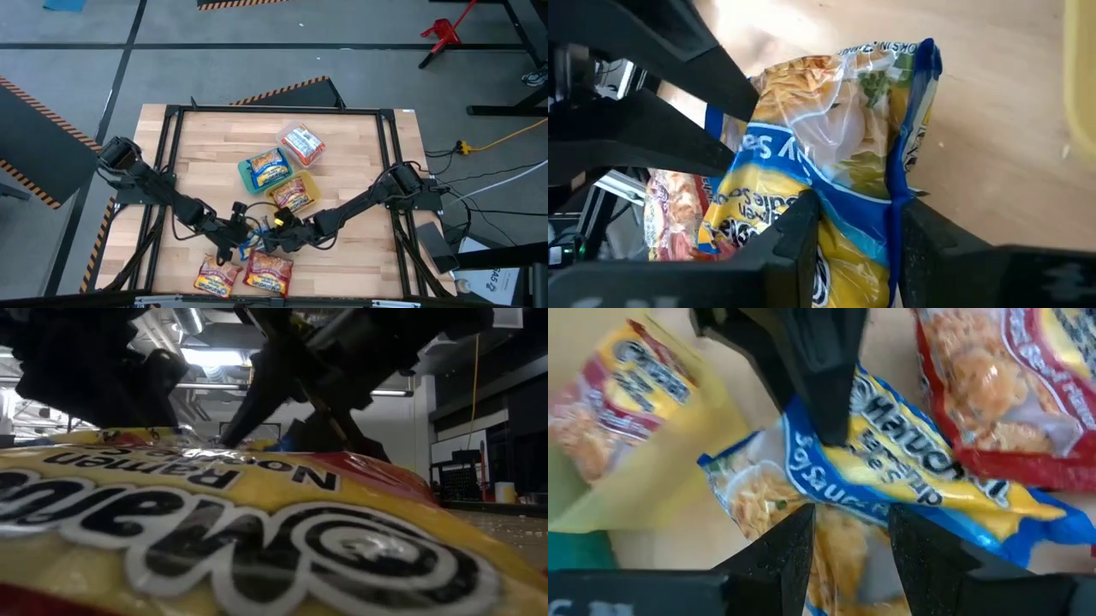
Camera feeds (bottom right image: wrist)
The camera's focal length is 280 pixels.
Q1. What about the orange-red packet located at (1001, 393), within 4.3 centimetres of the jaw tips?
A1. No.

